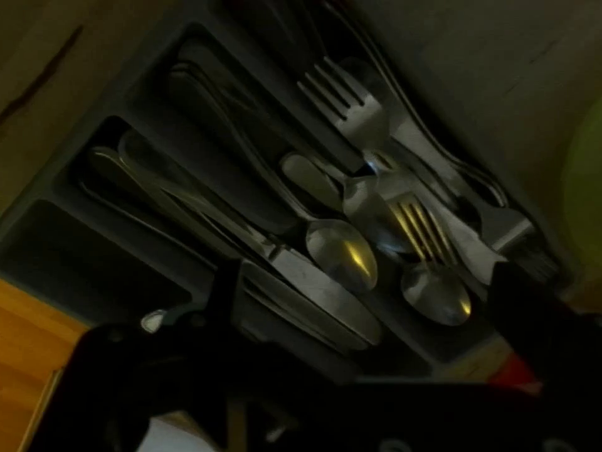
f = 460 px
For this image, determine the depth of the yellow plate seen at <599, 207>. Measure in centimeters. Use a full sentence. The range from the camera to the yellow plate seen at <599, 207> is 35 centimeters.
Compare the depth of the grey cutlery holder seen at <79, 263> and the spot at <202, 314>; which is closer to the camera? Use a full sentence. Between the grey cutlery holder seen at <79, 263> and the spot at <202, 314>, the one closer to the camera is the spot at <202, 314>.
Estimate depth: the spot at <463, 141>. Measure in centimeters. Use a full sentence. The spot at <463, 141> lies at roughly 27 centimeters from the camera.
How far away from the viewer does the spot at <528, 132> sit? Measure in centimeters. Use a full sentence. In camera coordinates, the spot at <528, 132> has a depth of 31 centimeters.
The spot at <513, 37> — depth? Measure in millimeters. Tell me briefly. The depth of the spot at <513, 37> is 276 millimeters.
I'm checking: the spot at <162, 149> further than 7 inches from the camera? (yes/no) yes
